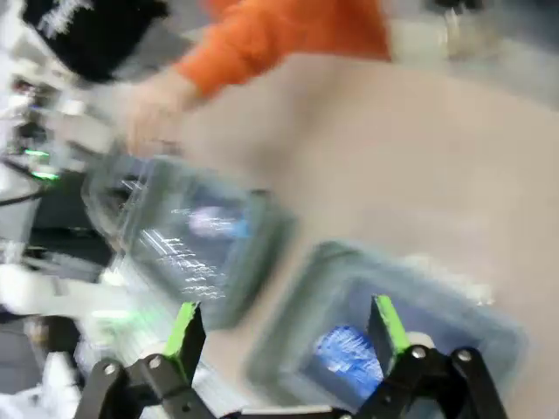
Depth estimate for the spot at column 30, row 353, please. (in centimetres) About 211.9 cm
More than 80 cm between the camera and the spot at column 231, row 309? No
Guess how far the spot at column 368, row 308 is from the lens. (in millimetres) About 393 mm
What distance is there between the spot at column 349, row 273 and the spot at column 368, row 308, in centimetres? About 5.4 cm
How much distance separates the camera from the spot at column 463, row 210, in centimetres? About 36.9 cm
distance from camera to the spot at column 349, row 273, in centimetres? About 41.6 cm
